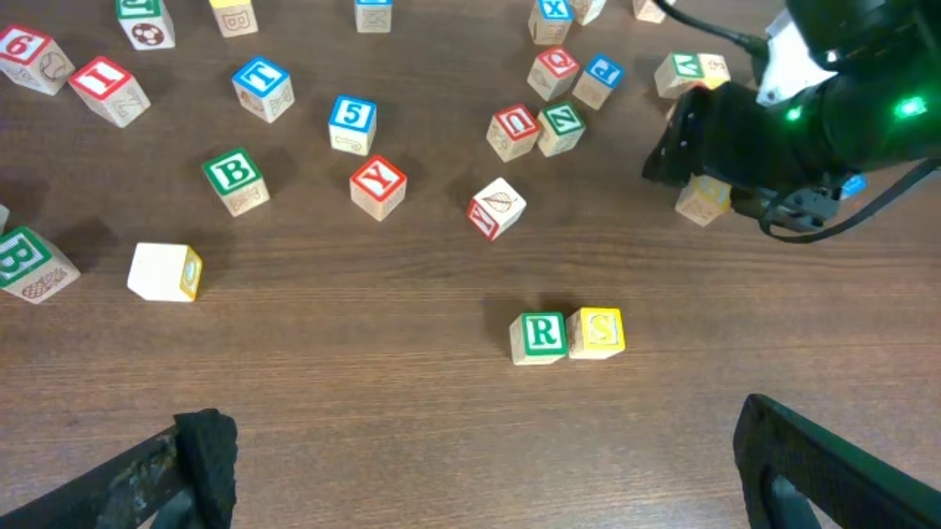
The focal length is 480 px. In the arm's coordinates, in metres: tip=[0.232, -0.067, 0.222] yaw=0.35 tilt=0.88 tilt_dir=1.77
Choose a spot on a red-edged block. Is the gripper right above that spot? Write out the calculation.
Red-edged block: at (377, 182)
Where the gripper would land: (403, 458)
Error right in the image ≈ -0.032 m
Error up in the image ≈ 0.184 m
Image right, in the arm's axes = (cos(yaw), sin(yaw)) = (cos(0.35), sin(0.35)) = (0.939, 0.343)
Image up, in the arm's axes = (-sin(yaw), cos(yaw)) = (-0.343, 0.939)
Move = error right × image right + error up × image up = -0.032 × (0.939, 0.343) + 0.184 × (-0.343, 0.939) = (-0.093, 0.162) m
New position = tip + move = (0.232, -0.067) + (-0.093, 0.162) = (0.139, 0.095) m
Distance to move = √((-0.093)² + 0.162²) = 0.187 m
Lined up (within 0.02 m)? 0.187 ≥ 0.02, so no
